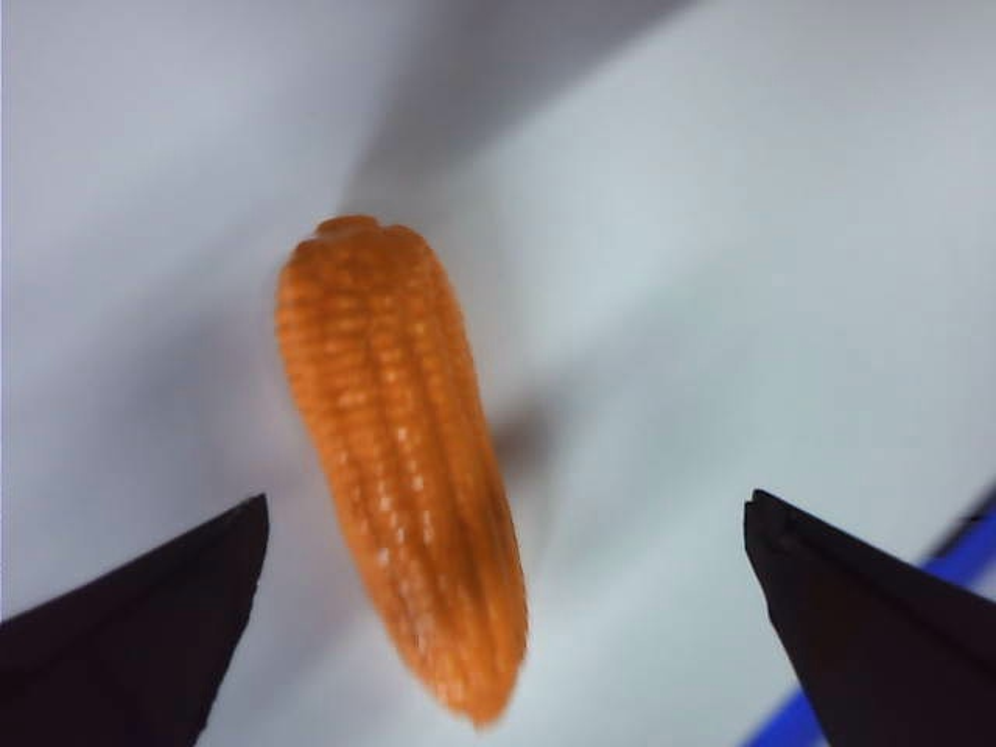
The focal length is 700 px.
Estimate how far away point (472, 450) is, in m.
0.181
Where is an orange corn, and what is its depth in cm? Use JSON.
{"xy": [375, 349], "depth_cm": 16.7}
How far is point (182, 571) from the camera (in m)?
0.091
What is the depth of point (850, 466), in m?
0.239
